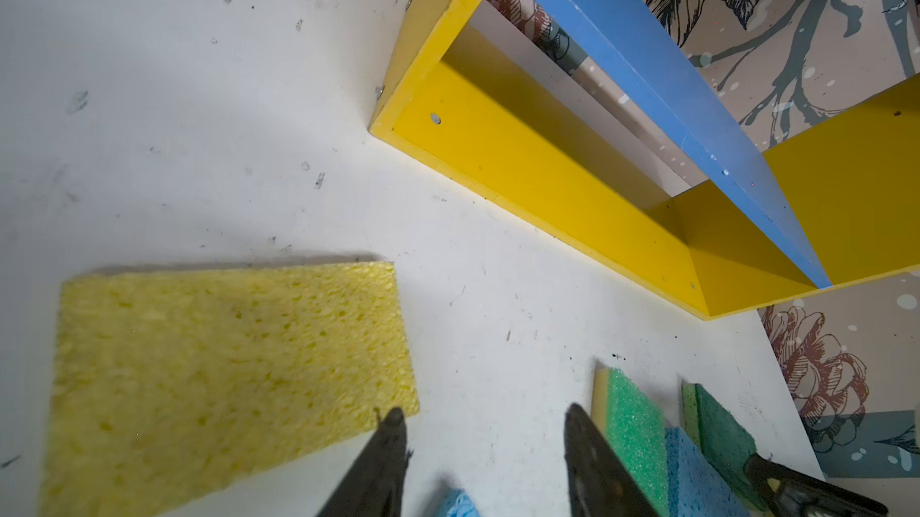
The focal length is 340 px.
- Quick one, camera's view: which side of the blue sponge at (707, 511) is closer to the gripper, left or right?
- Left.
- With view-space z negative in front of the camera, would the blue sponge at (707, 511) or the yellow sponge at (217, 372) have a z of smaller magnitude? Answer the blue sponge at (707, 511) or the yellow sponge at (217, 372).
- The yellow sponge.
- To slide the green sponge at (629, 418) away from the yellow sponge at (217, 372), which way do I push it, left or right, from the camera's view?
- Right.
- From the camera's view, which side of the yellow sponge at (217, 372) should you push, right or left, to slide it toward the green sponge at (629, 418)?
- Left.
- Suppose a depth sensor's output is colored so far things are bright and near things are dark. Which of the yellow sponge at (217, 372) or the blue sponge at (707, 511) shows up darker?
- The yellow sponge.
